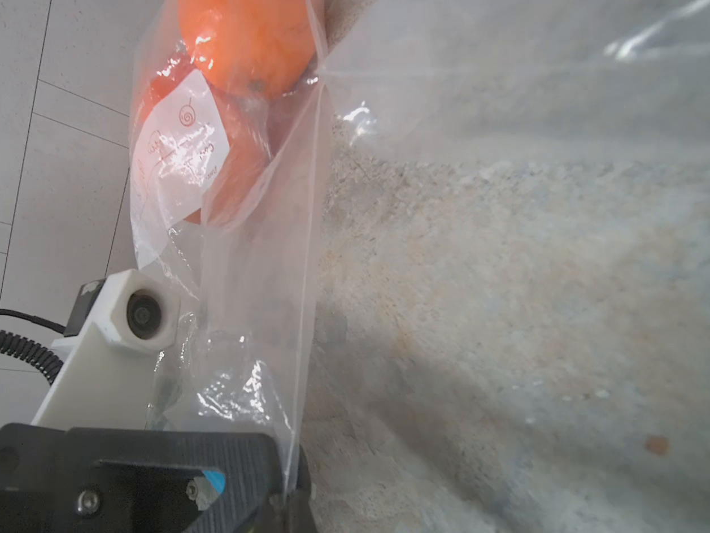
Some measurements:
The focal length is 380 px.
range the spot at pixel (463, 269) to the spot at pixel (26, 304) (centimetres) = 59.3
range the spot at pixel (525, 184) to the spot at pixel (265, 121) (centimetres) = 14.2
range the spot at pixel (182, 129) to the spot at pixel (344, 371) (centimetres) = 14.5
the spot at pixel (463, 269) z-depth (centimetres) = 13.0
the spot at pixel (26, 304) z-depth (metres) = 0.456
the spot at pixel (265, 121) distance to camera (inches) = 8.2
